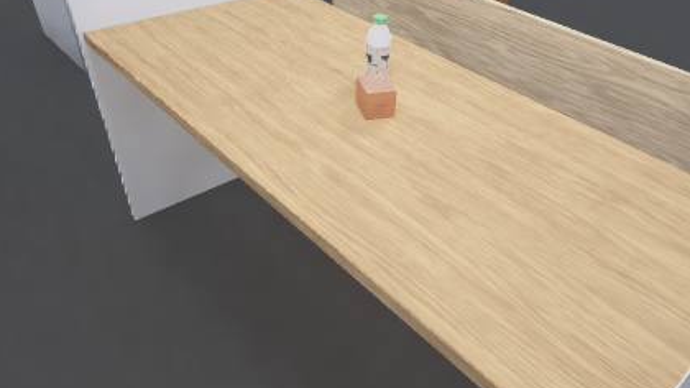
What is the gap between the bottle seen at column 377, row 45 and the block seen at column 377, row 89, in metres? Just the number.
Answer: 0.075
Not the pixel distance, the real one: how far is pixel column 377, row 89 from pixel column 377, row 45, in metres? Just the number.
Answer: 0.153
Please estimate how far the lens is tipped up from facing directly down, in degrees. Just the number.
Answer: 52
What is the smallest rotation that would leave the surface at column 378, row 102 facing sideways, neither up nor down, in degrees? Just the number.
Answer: 0
